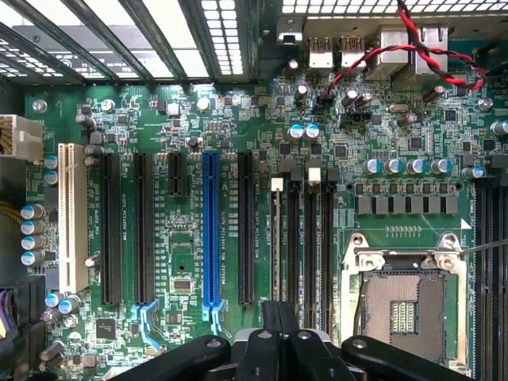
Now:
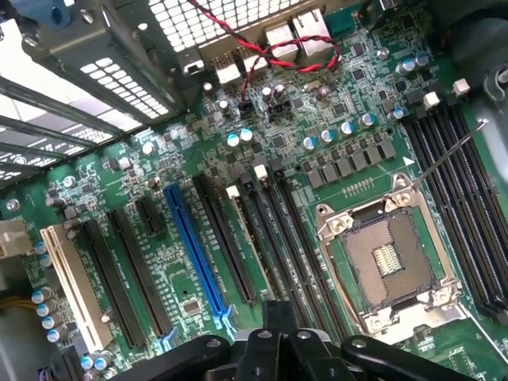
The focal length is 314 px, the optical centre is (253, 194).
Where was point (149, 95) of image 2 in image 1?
[238, 49]
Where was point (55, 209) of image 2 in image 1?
[82, 127]
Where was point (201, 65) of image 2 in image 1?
[299, 38]
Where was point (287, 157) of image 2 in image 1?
[343, 171]
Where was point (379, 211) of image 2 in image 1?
[415, 264]
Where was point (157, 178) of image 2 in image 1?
[200, 139]
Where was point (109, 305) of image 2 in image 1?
[98, 249]
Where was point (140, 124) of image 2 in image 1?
[207, 75]
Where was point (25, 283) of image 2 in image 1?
[19, 192]
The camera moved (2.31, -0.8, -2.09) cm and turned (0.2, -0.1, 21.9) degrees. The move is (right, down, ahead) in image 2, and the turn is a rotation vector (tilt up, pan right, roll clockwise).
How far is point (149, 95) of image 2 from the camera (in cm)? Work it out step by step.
Match in image 1: (238, 49)
Lens distortion: small
With the camera's turn undone = (238, 49) rotated by (-0.2, 0.1, -21.9) degrees = (186, 66)
Parallax in x = 186 - 149 = 37 px
Pixels from centre = 186 - 253 = -67 px
Depth = (focal length * move right - pixels from centre * move ahead) / parallax = (314 * 2.31 - (-67) * (-2.09)) / 37 = (725.34 - 140.03) / 37 = 585.31 / 37 = 15.8 cm
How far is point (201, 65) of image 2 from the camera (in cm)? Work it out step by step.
Match in image 1: (299, 38)
Lens distortion: small
With the camera's turn undone = (299, 38) rotated by (-0.2, 0.1, -21.9) degrees = (238, 33)
Parallax in x = 238 - 201 = 37 px
Pixels from centre = 238 - 253 = -15 px
Depth = (focal length * move right - pixels from centre * move ahead) / parallax = (314 * 2.31 - (-15) * (-2.09)) / 37 = (725.34 - 31.35) / 37 = 693.99 / 37 = 18.8 cm
